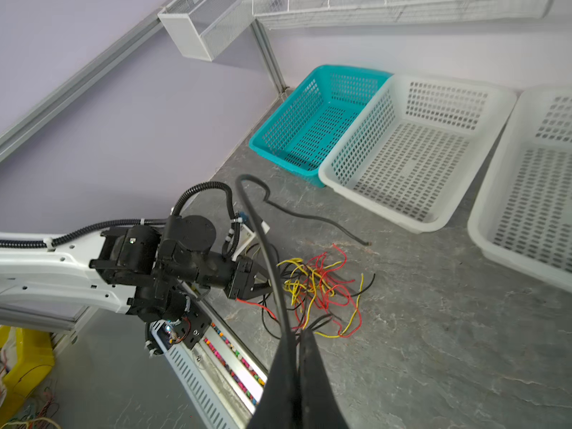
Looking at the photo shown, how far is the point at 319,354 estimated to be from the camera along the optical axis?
0.079 meters

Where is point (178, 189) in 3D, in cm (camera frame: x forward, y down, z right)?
(81.7, -8.0, -35.4)

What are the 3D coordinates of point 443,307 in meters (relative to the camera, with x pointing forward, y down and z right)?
(0.414, 0.151, 0.276)

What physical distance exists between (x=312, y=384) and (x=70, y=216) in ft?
2.636

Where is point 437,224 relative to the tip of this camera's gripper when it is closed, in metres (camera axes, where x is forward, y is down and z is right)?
(0.285, -0.033, 0.243)

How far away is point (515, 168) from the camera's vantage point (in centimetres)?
46.1

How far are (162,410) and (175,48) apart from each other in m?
0.828

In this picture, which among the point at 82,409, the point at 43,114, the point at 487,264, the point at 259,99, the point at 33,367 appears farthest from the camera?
the point at 259,99

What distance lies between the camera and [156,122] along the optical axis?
2.306ft

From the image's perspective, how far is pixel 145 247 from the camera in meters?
0.377

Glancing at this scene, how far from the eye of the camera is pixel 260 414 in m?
0.060

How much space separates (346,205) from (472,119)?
331 mm

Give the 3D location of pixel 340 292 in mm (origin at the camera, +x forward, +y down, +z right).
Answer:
(492, 149, 114)

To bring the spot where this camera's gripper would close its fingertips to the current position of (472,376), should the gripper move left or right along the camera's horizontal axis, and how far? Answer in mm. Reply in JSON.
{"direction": "right", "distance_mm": 281}

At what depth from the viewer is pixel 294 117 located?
0.736 meters

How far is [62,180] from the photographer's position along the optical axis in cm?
60.7

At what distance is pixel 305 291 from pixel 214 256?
210 mm

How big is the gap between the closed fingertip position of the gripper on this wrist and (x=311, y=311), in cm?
42.7

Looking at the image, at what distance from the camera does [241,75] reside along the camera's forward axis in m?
0.841

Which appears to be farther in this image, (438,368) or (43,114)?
(43,114)

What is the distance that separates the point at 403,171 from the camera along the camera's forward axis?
21.93 inches

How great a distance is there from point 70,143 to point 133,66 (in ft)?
0.766

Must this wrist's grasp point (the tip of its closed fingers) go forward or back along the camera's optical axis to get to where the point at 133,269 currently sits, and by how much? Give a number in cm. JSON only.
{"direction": "forward", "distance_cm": 26.2}

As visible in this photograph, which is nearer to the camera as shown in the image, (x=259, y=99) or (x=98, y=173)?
(x=98, y=173)

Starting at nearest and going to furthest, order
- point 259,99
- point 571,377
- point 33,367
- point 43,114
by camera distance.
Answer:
point 571,377
point 43,114
point 33,367
point 259,99

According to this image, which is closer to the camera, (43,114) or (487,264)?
(487,264)

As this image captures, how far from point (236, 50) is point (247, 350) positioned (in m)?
0.836
